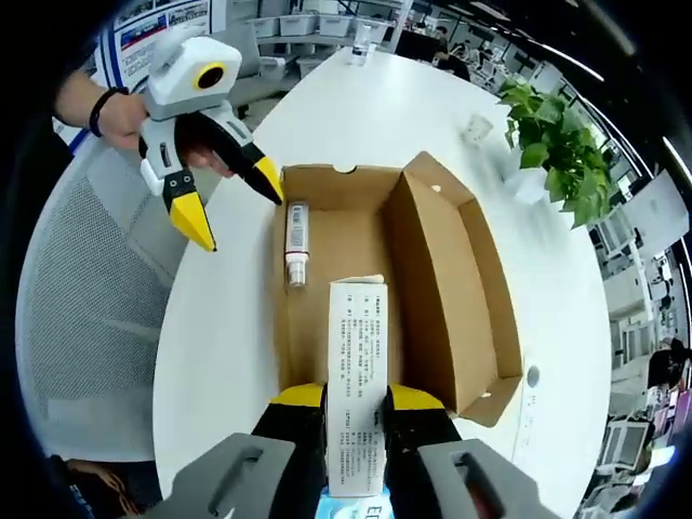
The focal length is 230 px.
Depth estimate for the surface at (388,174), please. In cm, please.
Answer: 27.0cm.
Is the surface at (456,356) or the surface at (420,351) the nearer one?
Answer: The surface at (456,356).
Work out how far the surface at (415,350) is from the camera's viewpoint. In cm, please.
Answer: 25.6cm.
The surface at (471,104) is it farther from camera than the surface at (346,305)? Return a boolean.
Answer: True
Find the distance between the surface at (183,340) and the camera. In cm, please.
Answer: 22.3cm.
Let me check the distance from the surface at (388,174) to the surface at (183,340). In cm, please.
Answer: 34.1cm.
